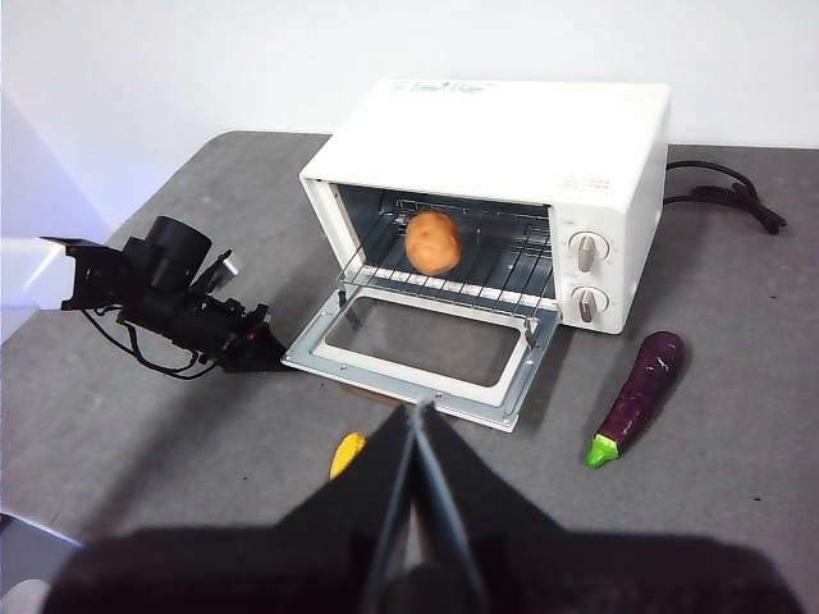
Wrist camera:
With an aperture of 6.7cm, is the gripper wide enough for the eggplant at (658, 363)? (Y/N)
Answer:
Y.
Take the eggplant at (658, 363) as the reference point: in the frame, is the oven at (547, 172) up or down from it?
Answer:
Up.
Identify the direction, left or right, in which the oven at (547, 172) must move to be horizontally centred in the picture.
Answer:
Left.
